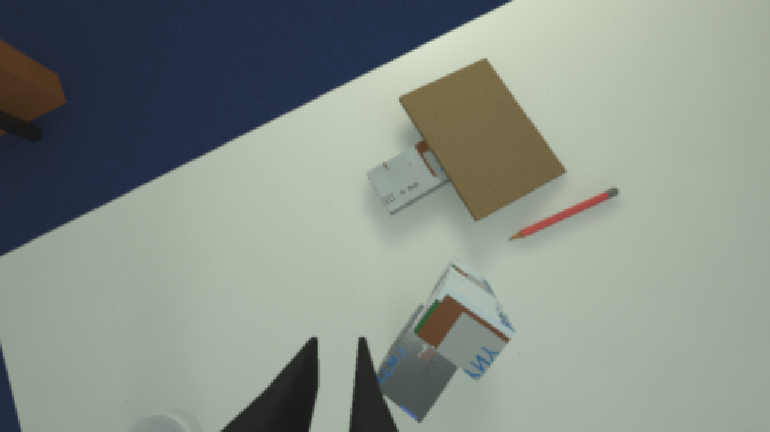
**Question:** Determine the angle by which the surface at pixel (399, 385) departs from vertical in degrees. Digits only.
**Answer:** 90

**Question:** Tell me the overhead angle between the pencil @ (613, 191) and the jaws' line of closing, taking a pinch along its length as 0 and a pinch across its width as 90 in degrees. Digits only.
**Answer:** 24

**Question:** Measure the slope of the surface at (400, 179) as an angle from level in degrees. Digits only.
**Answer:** 0

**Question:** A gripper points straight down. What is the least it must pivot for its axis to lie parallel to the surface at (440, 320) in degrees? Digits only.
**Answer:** 78

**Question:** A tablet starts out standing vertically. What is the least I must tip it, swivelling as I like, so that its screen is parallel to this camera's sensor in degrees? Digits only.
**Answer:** 77

